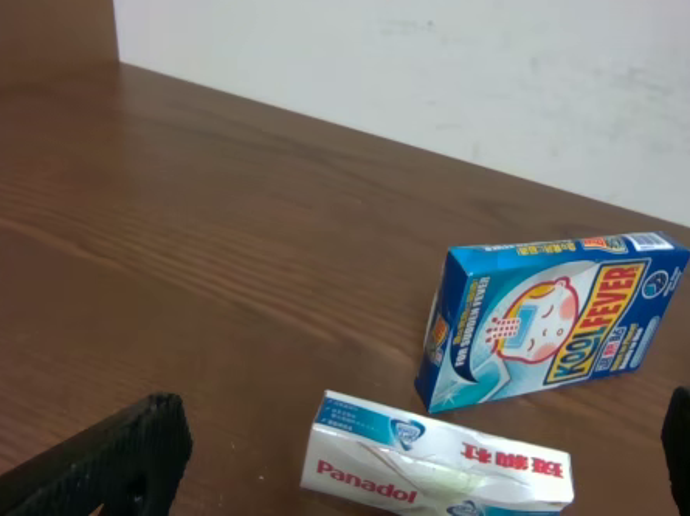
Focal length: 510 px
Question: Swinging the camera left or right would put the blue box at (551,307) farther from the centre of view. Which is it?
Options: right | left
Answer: left

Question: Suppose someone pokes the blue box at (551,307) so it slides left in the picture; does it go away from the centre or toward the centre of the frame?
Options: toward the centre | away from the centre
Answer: toward the centre

